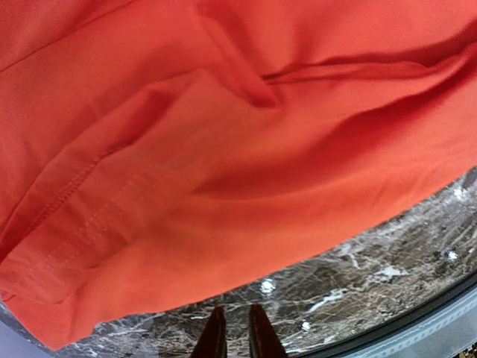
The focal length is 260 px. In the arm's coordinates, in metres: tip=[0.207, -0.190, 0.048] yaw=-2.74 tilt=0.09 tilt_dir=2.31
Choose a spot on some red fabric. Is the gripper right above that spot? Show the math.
Red fabric: at (242, 151)
Spot straight below the gripper: (235, 269)
Error right in the image ≈ 0.003 m
Error up in the image ≈ 0.060 m
Image right, in the arm's axes = (cos(yaw), sin(yaw)) = (cos(-2.74), sin(-2.74)) = (-0.920, -0.391)
Image up, in the arm's axes = (-sin(yaw), cos(yaw)) = (0.391, -0.920)
Move = error right · image right + error up · image up = 0.003 · (-0.920, -0.391) + 0.060 · (0.391, -0.920) = (0.021, -0.056) m
Target = tip + move = (0.207, -0.190) + (0.021, -0.056) = (0.228, -0.246) m
Distance to move = √(0.021² + (-0.056)²) = 0.060 m
Lined up (within 0.02 m)? 0.060 ≥ 0.02, so no
